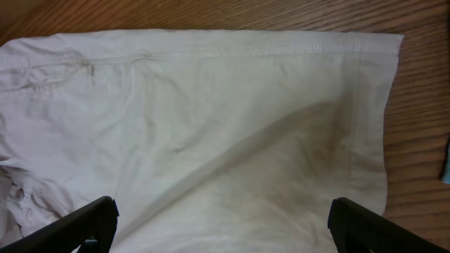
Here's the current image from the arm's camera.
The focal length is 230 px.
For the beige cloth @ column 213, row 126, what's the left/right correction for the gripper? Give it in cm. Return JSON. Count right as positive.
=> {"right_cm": -1.1}
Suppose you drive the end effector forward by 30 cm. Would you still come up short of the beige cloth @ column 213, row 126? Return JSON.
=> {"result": false}
